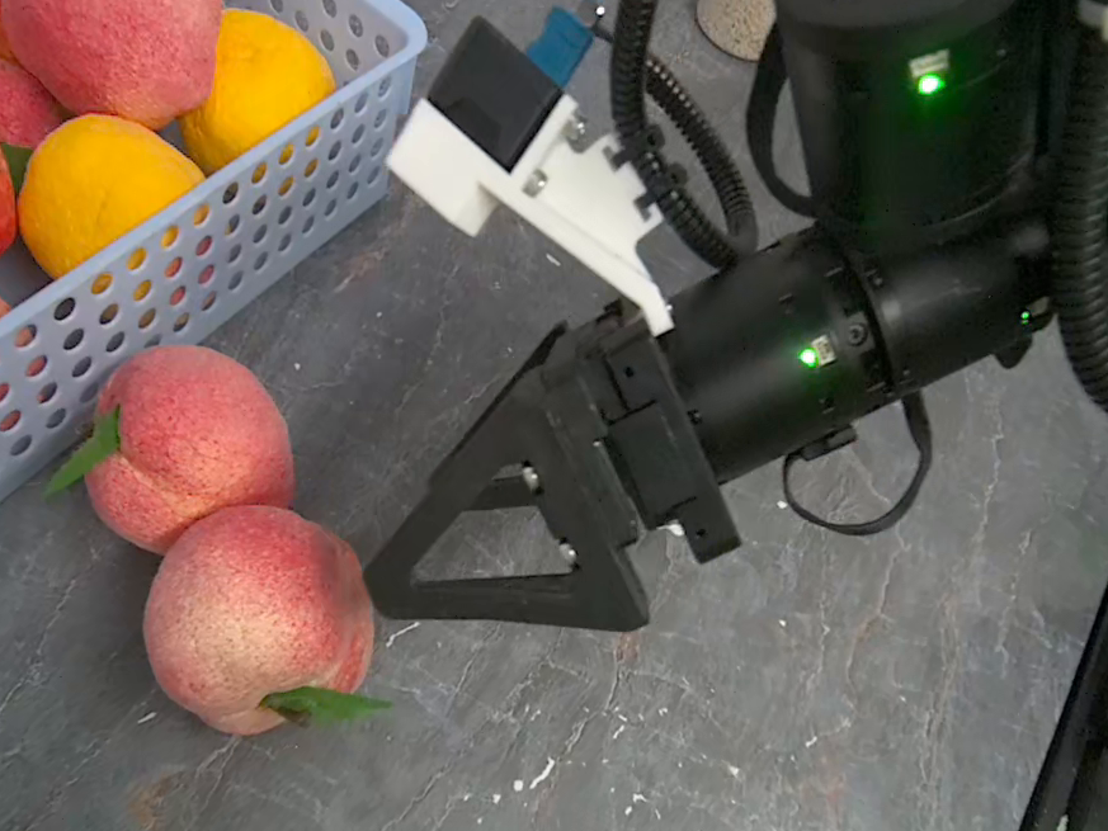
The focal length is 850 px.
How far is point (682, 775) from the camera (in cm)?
33.7
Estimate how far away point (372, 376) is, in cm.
38.1
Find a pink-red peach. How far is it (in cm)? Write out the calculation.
Position in the image: (258, 613)
Endpoints: (210, 517), (288, 689)
Size in pixels = sqrt((288 - 210)^2 + (689 - 517)^2) = 189 px
Real size: about 5.6 cm
Distance = focal length * real size / size in pixels = 850 * 5.6 / 189 = 25.2 cm
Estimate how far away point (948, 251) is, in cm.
22.1
